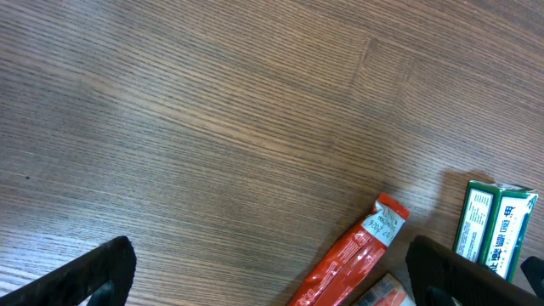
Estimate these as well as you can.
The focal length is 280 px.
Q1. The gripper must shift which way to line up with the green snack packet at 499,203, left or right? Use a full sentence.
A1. Measured against the claw, the green snack packet at 499,203 lies right.

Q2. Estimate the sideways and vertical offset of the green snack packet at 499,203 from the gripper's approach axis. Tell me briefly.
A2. You'd move 0.161 m to the right and 0.045 m down.

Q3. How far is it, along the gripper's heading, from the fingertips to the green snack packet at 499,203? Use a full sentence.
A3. The green snack packet at 499,203 lies ahead of the gripper tips, along the gripper axis, by 0.088 m.

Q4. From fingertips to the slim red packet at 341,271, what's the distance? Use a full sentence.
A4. The slim red packet at 341,271 lies roughly 0.125 m from the fingertips.

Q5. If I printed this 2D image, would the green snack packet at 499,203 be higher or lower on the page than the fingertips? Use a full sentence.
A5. The green snack packet at 499,203 is higher in the 2D image.

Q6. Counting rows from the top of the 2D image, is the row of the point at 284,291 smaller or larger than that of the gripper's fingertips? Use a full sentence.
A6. The row number is larger for the point at 284,291.

